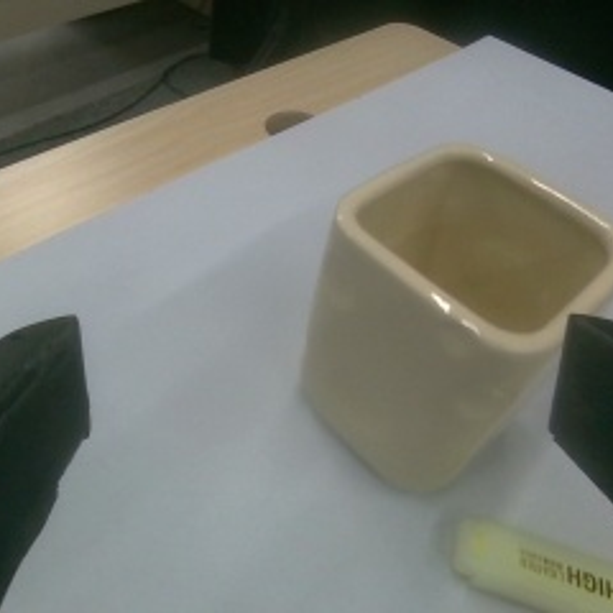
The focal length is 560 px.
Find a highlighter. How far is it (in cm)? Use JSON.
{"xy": [552, 578], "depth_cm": 20.1}
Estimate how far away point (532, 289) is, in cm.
21.8
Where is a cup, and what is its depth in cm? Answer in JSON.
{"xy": [450, 317], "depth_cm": 15.4}
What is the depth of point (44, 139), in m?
1.49
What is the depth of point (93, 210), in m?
0.36
